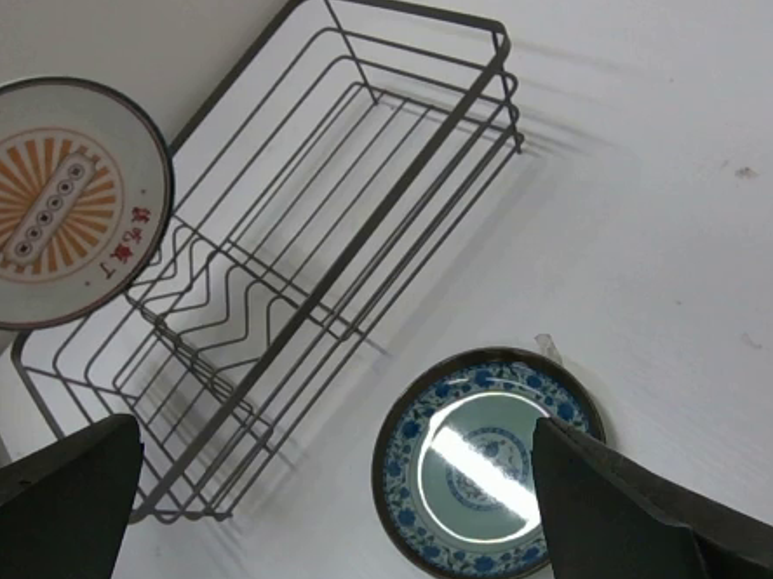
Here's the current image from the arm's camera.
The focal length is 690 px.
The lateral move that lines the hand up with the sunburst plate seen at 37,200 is 0.226 m to the left.
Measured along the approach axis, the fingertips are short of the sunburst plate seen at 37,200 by 0.306 m.
